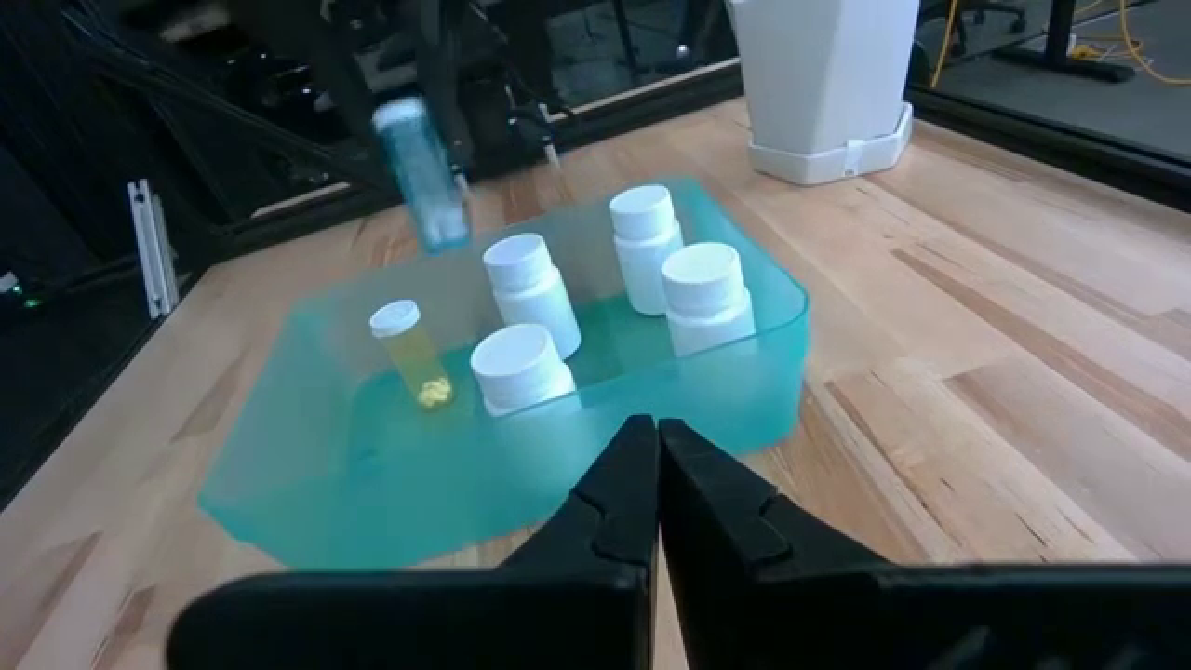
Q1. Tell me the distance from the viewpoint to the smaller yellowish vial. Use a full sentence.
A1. Relative to the camera, the smaller yellowish vial sits at a depth of 343 mm.

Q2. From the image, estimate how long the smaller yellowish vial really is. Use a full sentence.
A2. At its longest, the smaller yellowish vial measures roughly 68 mm.

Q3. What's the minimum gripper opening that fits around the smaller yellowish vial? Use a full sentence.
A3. The physical width of the smaller yellowish vial comes out to 25 mm.

